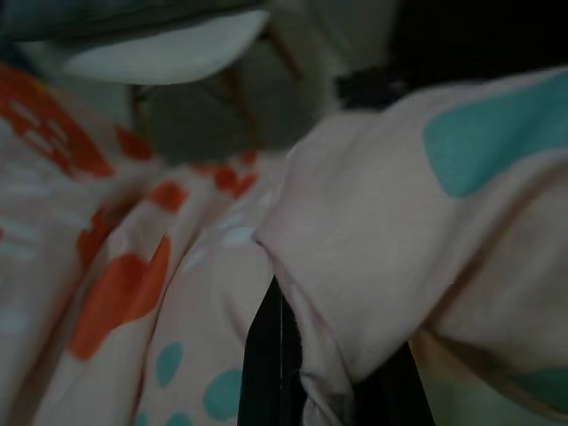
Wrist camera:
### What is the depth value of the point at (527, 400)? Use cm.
7.2

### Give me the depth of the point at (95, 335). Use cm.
12.5

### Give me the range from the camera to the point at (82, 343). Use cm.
12.2

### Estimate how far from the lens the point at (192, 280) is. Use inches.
5.0

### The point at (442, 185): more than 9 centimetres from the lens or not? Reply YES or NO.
NO

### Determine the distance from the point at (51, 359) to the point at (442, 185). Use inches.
5.4

